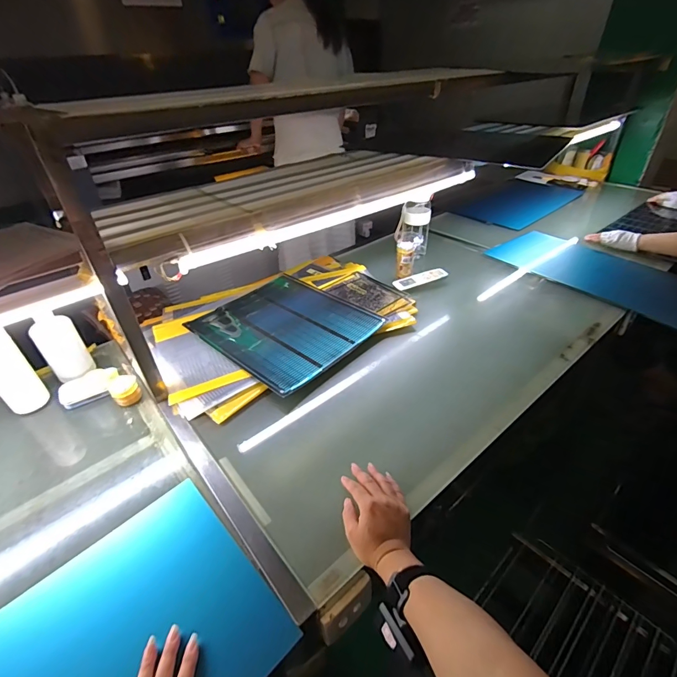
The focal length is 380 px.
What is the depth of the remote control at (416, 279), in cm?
112.9
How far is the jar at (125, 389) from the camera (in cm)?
78.3
